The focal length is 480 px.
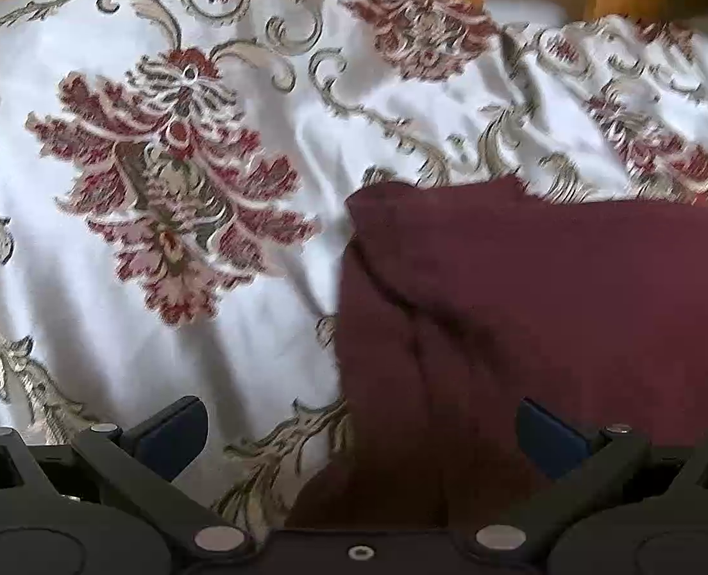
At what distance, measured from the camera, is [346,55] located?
1.165ft

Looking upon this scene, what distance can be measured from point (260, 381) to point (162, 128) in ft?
0.51

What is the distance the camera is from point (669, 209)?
10.79 inches

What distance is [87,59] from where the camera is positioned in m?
0.23

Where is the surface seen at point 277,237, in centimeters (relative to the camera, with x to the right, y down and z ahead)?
(-4.2, -2.7, 26.1)

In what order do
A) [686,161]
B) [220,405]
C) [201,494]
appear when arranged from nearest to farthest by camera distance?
[201,494] → [220,405] → [686,161]

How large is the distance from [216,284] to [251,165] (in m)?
0.09

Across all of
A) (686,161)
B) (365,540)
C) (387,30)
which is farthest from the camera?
(387,30)

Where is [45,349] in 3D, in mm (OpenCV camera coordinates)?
(-122, 25, 162)

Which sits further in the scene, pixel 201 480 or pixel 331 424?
pixel 331 424

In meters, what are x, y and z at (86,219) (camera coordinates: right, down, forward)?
(-0.122, -0.031, 0.195)

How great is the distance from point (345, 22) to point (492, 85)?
13.4cm

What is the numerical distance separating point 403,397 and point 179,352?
0.322 feet

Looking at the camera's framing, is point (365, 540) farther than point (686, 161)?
No

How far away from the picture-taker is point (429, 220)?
257 millimetres

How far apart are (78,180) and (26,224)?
3.5cm

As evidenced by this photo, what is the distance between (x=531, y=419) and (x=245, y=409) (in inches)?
4.78

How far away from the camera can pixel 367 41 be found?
1.203 feet

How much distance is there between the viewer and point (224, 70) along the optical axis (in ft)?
0.96

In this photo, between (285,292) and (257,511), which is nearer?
(257,511)

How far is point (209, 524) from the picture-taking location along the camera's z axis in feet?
0.21

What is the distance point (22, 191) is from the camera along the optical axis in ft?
0.59

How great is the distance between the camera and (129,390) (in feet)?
0.57
